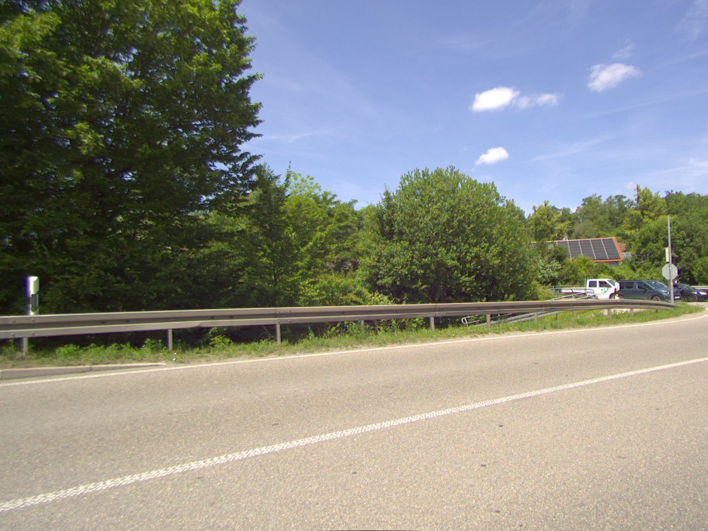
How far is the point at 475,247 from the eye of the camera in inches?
807

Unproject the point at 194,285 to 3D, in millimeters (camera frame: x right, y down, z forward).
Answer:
(-3812, 449, 10629)

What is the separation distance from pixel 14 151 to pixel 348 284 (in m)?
12.8

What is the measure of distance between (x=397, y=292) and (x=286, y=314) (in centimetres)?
1367

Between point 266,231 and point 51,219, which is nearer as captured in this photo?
point 51,219

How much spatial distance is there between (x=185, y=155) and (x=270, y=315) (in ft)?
14.9

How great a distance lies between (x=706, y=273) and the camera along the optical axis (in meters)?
45.4

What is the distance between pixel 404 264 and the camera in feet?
66.8

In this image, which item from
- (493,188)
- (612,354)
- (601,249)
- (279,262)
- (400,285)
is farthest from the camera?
(601,249)

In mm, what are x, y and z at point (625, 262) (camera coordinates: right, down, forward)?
(38119, -466, 59385)

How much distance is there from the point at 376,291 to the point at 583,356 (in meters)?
14.5

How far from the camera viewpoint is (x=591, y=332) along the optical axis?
35.0 ft

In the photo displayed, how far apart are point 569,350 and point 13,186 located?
37.6 feet

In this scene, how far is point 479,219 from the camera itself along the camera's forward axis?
70.0 ft

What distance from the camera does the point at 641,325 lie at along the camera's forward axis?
39.9ft

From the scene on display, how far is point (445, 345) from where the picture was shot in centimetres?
865

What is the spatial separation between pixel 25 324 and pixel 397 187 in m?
19.6

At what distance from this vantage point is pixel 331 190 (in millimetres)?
34188

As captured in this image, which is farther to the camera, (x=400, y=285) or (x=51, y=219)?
(x=400, y=285)

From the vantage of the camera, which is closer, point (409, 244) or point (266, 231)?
point (266, 231)

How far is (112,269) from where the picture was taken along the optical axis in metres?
10.4

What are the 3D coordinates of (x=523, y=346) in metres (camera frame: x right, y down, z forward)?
(3.43, 1.57, 8.64)

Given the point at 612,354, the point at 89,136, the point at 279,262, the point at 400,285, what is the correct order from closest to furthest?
the point at 612,354, the point at 89,136, the point at 279,262, the point at 400,285
